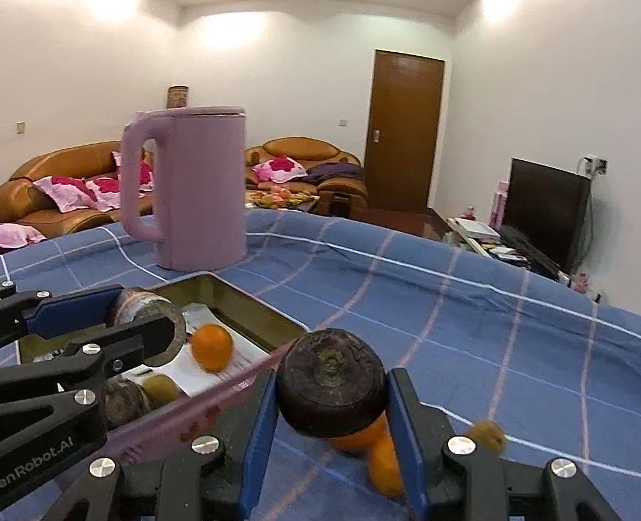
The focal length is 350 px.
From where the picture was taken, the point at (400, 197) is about 439.3 centimeters away.
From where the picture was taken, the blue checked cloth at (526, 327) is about 31.7 centimeters away.
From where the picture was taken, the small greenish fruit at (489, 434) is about 19.0 centimeters away.
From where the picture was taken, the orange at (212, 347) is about 25.7 centimeters away.
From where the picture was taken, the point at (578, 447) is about 18.9 centimeters away.
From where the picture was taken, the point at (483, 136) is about 275.9 centimeters away.
